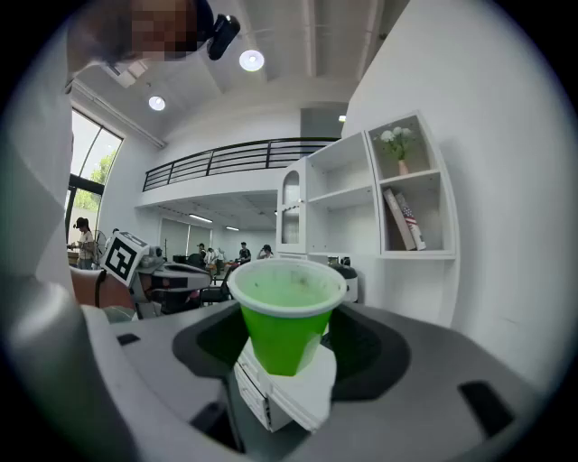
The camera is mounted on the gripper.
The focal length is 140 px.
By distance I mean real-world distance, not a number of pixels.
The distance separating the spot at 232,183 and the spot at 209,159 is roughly 1.3 meters.
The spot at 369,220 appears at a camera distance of 0.8 meters.
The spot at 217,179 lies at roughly 2.7 meters from the camera.
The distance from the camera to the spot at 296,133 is 2.7 meters.
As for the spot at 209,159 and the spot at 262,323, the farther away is the spot at 209,159.
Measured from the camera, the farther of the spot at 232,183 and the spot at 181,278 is the spot at 232,183.
